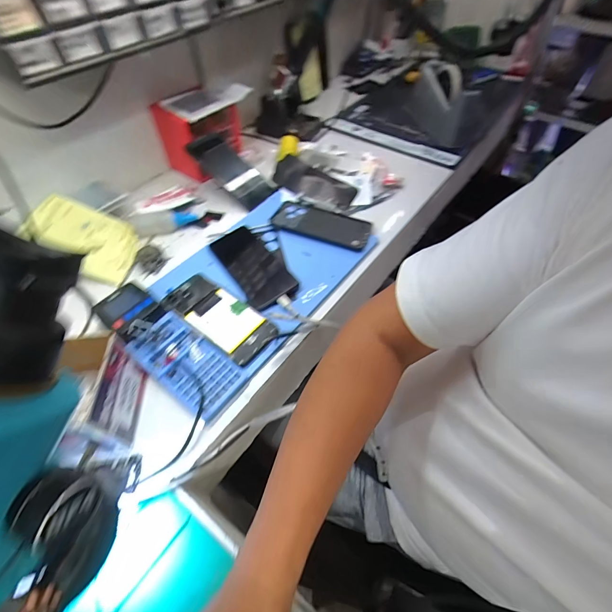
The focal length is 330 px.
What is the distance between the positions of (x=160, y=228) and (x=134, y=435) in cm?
34.6

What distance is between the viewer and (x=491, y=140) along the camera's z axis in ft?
2.519

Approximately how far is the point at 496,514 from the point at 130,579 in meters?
0.323

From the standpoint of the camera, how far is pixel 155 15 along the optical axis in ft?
1.554

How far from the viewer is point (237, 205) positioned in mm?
617

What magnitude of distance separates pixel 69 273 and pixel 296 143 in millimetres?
638

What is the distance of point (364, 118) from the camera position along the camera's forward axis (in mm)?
836

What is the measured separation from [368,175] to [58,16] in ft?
1.607

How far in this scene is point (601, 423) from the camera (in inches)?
7.28

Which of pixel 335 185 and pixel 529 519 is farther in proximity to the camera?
pixel 335 185

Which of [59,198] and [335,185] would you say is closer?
[59,198]

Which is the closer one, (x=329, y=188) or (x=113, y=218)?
(x=113, y=218)

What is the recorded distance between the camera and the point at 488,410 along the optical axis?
273mm

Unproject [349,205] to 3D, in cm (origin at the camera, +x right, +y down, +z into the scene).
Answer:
(8.0, -18.4, 59.9)

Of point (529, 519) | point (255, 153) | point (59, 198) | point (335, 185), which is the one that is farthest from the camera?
point (255, 153)

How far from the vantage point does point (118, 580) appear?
0.969 ft

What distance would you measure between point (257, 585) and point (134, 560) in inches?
5.59

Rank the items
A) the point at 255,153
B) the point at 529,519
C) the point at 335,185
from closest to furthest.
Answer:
the point at 529,519 < the point at 335,185 < the point at 255,153

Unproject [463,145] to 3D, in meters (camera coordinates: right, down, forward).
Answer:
(0.357, -0.364, 0.740)

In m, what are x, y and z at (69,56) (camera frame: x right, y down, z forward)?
(-0.296, -0.313, 0.409)

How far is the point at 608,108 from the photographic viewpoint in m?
1.351

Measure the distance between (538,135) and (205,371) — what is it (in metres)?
1.822

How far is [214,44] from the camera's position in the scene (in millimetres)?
596
